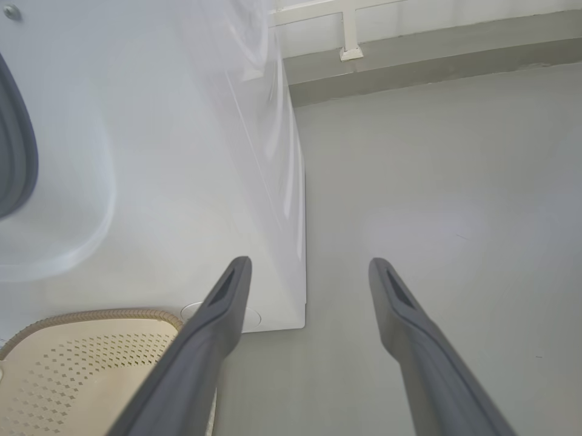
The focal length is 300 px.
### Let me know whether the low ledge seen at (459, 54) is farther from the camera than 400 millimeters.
yes

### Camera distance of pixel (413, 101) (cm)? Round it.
90 centimeters

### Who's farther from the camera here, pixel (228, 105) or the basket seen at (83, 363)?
the basket seen at (83, 363)

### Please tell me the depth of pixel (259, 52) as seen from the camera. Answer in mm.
375 millimeters

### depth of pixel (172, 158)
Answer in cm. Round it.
23 centimeters

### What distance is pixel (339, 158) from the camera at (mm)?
777 millimeters

